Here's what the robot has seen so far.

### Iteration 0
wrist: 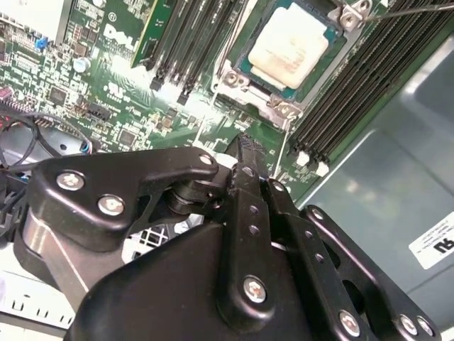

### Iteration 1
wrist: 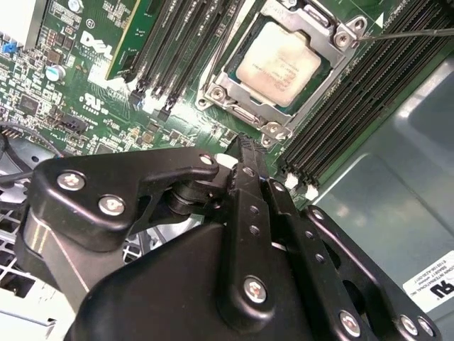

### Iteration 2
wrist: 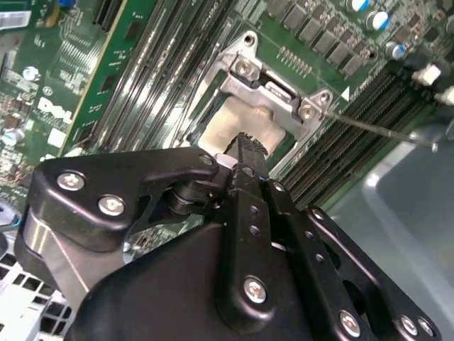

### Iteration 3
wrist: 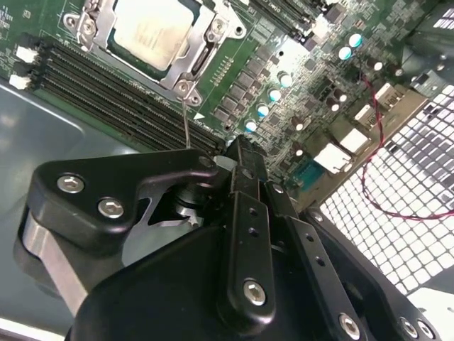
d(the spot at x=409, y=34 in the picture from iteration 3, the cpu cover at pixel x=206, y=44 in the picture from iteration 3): 134 mm.
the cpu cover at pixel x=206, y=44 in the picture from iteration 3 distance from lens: 183 mm.
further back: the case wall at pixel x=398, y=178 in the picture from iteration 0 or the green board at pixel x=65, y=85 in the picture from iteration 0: The green board.
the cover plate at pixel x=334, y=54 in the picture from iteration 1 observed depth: 174 mm.
